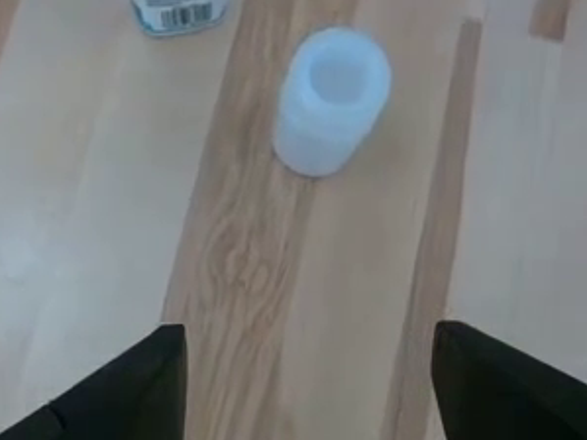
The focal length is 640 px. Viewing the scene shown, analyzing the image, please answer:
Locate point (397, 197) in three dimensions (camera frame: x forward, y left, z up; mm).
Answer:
(257, -41, 9)

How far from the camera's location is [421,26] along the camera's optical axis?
0.272 meters

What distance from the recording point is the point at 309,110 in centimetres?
19.7

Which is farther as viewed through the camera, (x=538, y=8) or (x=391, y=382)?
(x=538, y=8)

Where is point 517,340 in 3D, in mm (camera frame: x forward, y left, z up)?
(252, -87, -47)

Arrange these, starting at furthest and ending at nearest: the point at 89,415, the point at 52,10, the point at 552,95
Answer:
the point at 552,95 → the point at 52,10 → the point at 89,415

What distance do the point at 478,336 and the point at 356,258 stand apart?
0.150 meters

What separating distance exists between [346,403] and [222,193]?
0.093 m

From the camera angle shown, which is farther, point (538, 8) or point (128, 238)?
point (538, 8)

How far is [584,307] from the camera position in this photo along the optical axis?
258 mm

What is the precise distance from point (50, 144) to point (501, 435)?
209 mm

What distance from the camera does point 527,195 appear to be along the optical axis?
264 millimetres

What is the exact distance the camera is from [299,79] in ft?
0.643

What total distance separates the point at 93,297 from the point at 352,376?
0.102 m

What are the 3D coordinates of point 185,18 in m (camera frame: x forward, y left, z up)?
(0.246, 0.042, 0.077)

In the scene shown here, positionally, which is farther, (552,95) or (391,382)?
(552,95)

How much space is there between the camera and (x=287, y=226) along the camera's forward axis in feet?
0.816

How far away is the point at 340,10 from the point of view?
0.880 feet

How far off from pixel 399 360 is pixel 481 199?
73 mm

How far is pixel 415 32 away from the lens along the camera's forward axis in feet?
0.889

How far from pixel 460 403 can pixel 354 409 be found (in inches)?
5.94

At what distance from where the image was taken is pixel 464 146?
0.867 ft

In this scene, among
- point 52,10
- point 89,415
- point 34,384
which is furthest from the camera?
point 52,10
